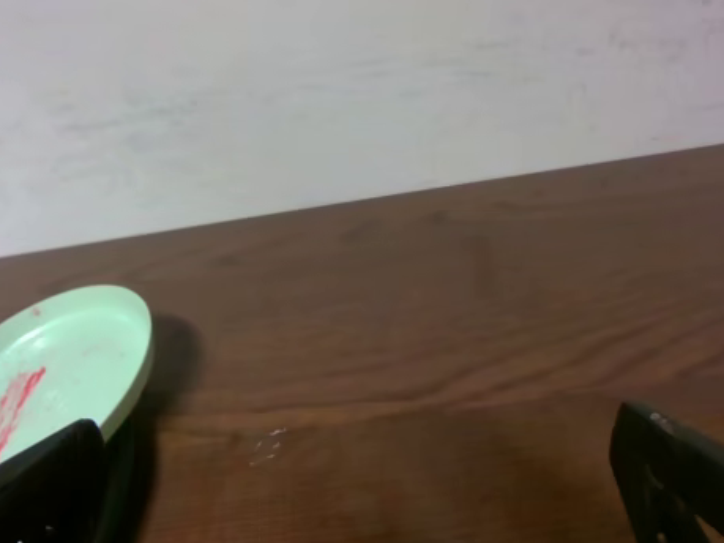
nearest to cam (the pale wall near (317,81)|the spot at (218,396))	the spot at (218,396)
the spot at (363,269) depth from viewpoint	485 mm
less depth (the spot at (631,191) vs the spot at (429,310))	the spot at (429,310)
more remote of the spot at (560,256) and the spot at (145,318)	the spot at (560,256)
